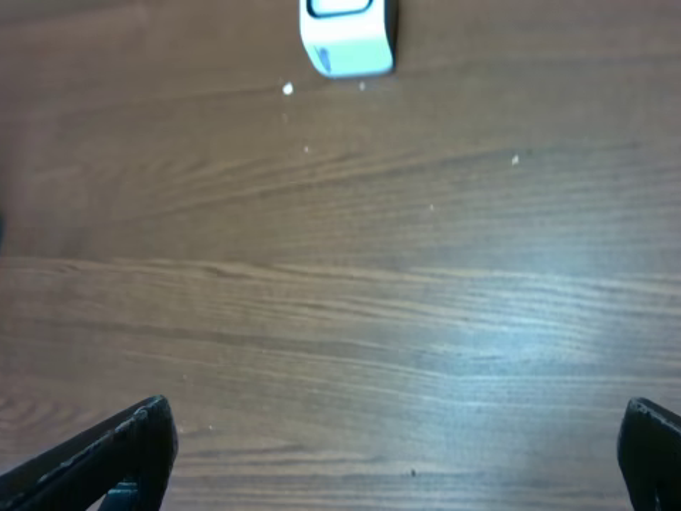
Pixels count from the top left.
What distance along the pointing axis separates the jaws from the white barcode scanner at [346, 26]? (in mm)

427 mm ahead.

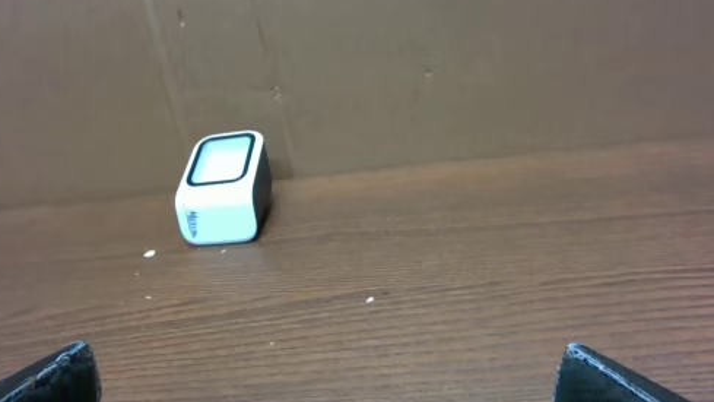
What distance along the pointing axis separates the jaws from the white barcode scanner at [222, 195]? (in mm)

386 mm ahead.

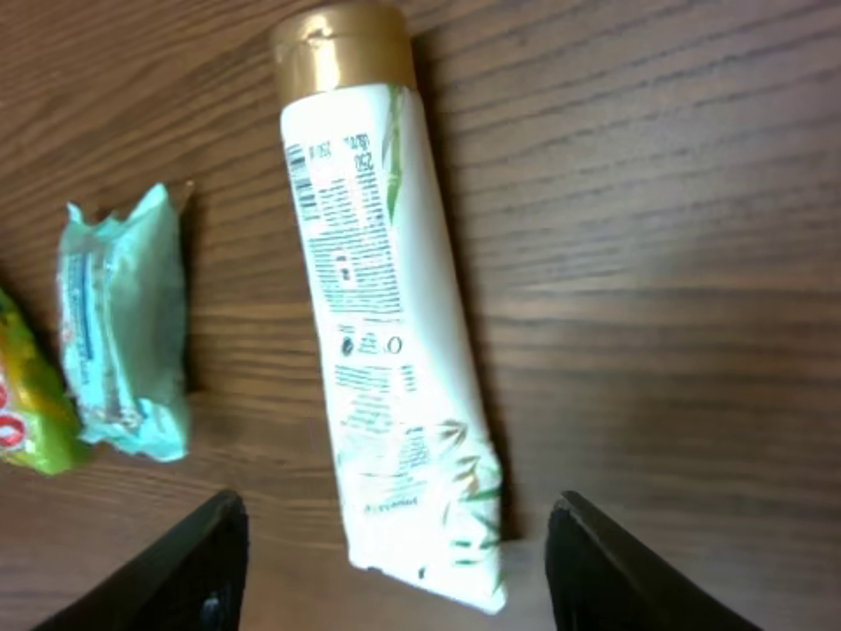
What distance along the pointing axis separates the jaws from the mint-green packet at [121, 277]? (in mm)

150 mm ahead.

